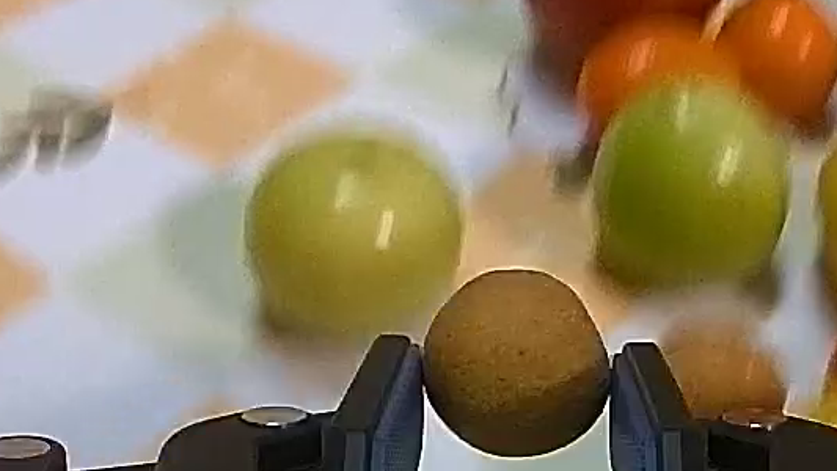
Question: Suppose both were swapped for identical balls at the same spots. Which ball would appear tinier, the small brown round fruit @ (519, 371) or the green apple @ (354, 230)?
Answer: the green apple

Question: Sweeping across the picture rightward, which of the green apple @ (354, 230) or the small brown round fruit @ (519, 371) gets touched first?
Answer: the green apple

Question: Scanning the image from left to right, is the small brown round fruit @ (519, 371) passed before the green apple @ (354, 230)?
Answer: no

